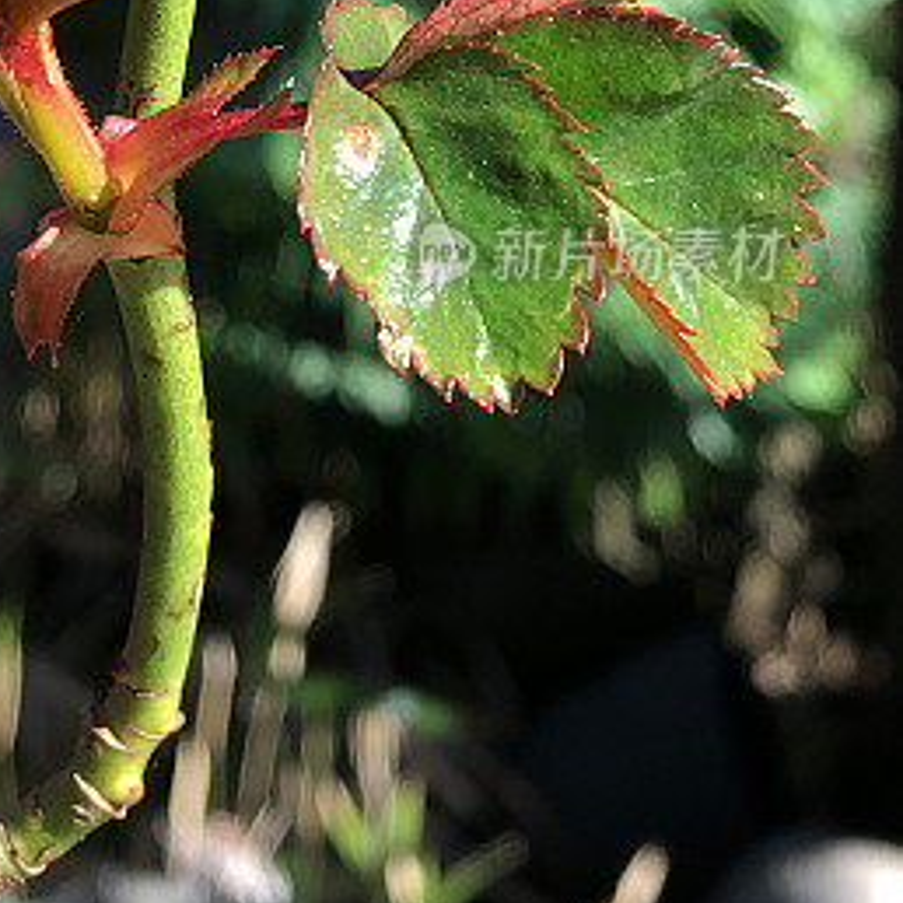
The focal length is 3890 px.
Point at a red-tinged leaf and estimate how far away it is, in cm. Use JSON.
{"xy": [554, 183], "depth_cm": 27.8}
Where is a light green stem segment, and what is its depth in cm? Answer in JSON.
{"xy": [166, 285], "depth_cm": 30.1}
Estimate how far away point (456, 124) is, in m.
0.283
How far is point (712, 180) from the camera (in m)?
0.287
